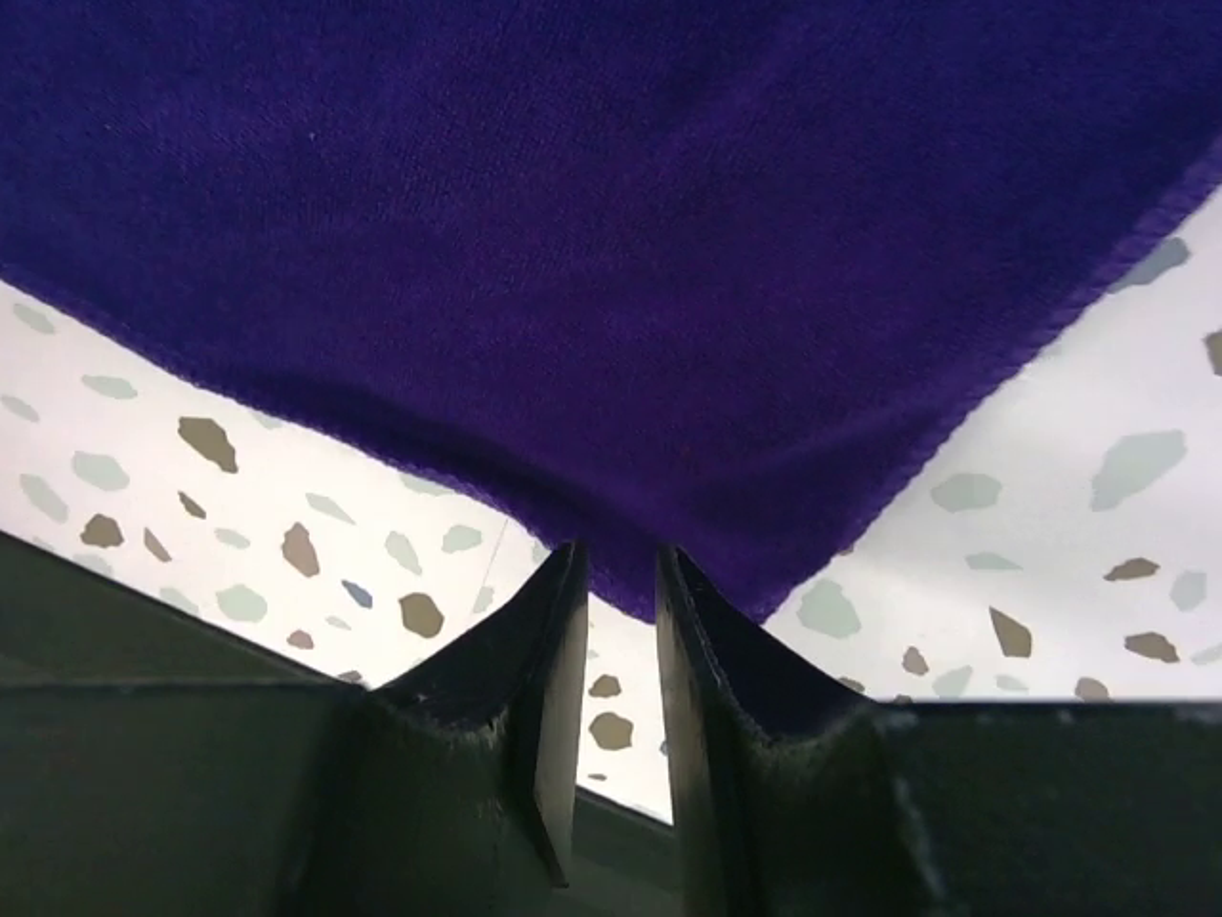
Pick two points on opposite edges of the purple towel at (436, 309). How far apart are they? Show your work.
Real size ~ 22.8 cm
Edge pixels: (67, 309), (1079, 309)
Size in pixels = 1079 - 67 = 1012 px
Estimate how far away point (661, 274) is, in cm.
15.0
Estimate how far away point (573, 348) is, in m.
0.16
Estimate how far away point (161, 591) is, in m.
0.25
